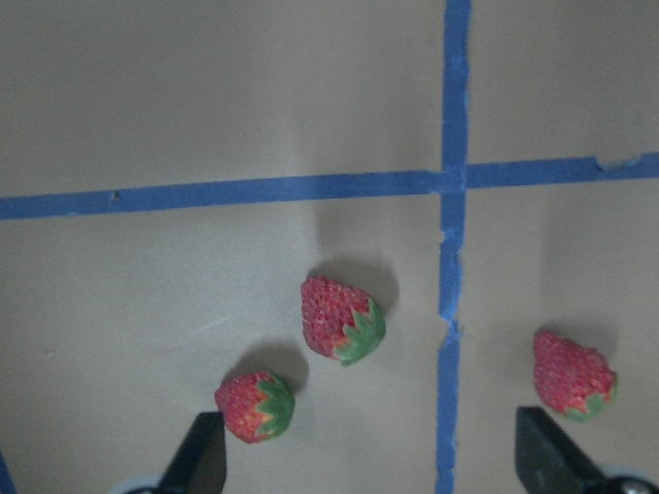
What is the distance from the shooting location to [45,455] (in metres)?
0.248

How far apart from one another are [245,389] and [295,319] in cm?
3.6

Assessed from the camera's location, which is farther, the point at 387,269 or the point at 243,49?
the point at 387,269

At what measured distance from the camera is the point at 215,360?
222 mm

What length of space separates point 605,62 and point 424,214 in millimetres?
83

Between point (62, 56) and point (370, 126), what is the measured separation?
0.118m

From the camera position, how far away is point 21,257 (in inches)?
8.21

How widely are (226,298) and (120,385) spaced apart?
0.073 metres

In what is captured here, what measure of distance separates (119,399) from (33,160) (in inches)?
4.65

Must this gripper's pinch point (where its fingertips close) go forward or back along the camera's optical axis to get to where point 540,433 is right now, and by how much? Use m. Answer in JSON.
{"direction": "back", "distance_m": 0.032}

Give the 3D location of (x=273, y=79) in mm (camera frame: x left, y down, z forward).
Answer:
(21, -63, 177)

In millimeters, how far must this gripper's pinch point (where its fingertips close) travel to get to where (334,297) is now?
48

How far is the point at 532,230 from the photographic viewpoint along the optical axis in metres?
0.192

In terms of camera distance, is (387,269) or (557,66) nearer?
(557,66)

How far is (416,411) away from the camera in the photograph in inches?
8.89

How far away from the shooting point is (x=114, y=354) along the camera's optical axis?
0.733 feet

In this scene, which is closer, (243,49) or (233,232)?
(243,49)

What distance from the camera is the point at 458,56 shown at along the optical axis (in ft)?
0.560

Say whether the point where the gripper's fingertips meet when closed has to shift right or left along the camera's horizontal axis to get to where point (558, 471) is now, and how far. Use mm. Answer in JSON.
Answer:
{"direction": "right", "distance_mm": 44}

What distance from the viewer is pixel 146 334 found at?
0.718ft

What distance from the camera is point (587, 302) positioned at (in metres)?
0.202

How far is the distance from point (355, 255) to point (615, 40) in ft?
0.400

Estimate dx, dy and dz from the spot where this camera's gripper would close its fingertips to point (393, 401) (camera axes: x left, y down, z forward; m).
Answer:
(-0.017, 0.014, 0.065)

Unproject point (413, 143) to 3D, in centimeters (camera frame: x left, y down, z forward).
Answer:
(-3.1, -4.0, 18.2)

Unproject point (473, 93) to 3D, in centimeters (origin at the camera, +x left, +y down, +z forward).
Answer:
(-5.2, -5.7, 17.5)
